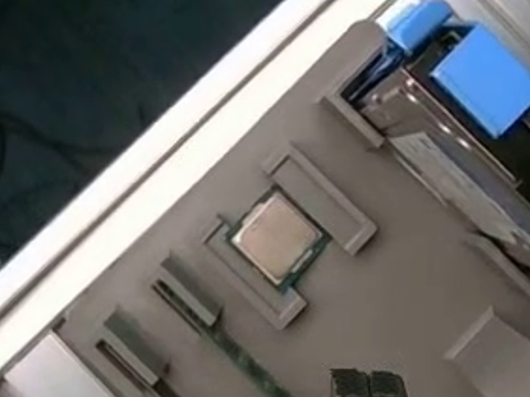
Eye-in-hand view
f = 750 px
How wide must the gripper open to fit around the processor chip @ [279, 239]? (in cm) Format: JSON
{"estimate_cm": 3.6}
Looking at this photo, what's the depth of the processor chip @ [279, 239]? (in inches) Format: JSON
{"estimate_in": 13.4}
